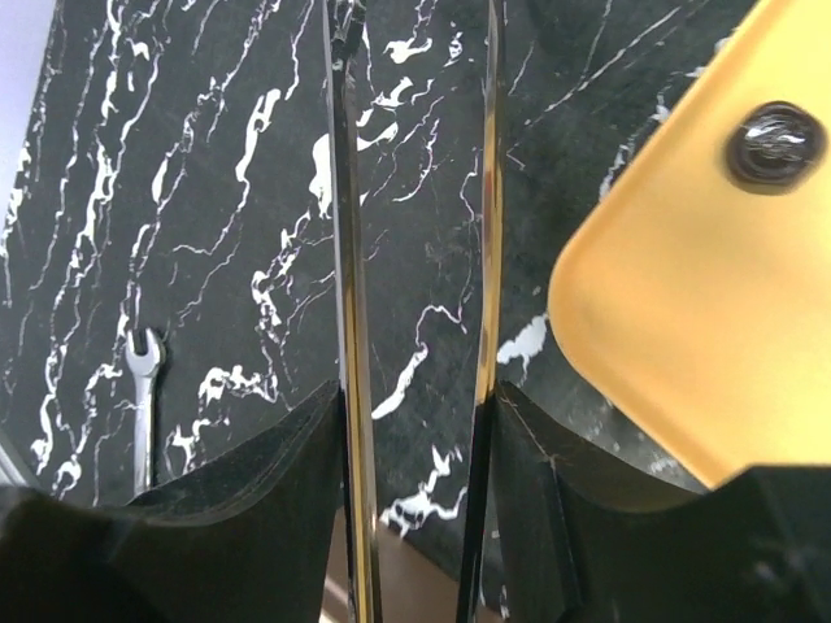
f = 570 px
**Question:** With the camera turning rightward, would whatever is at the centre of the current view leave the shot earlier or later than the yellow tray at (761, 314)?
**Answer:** earlier

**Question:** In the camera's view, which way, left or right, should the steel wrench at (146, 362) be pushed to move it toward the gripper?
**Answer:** right

